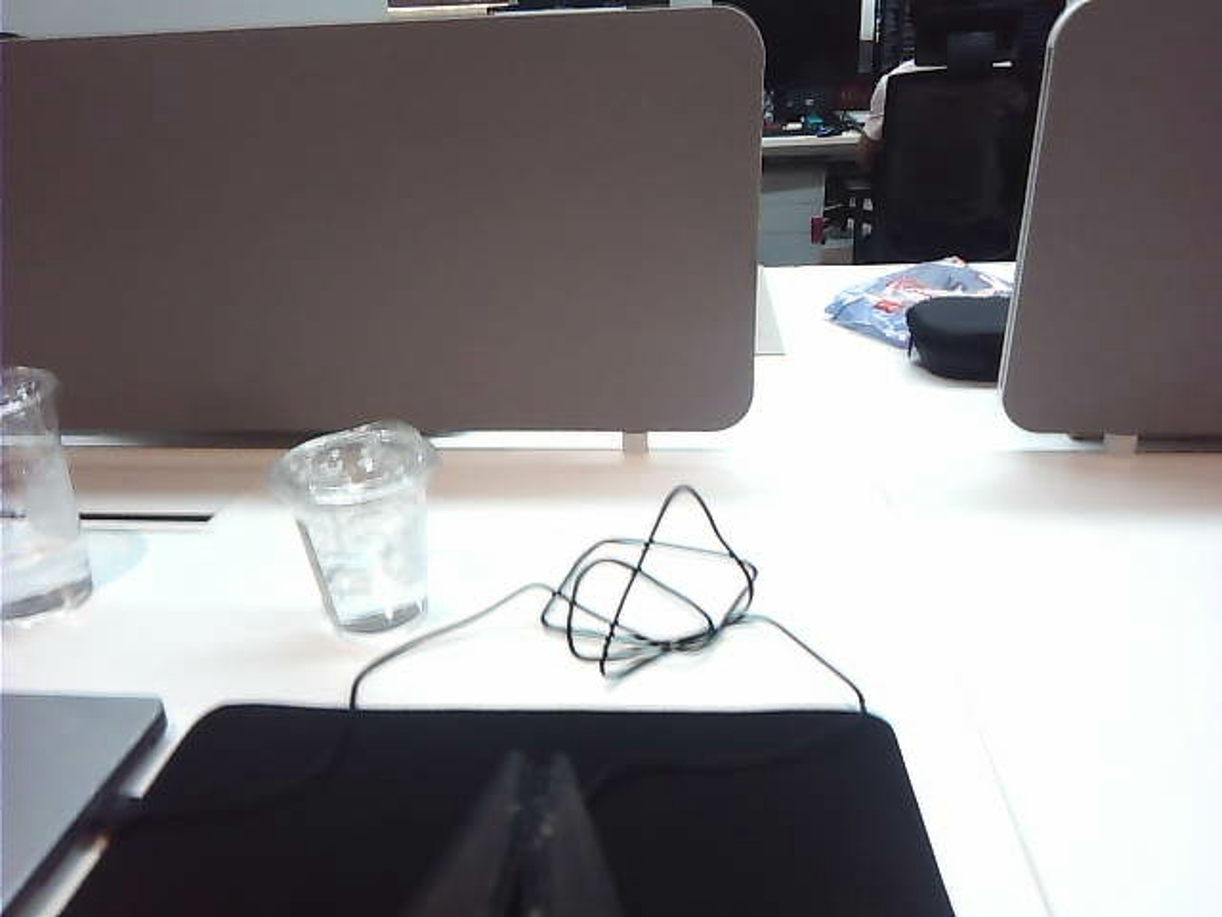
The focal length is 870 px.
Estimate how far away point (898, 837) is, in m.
0.376
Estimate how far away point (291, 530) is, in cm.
65.9
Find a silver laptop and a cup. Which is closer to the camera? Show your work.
Silver laptop: pixel (69, 746), depth ≈ 42.5 cm
Cup: pixel (354, 486), depth ≈ 48.2 cm
Depths: 42.5 < 48.2
Closer to the camera: silver laptop
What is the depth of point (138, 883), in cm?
36.8
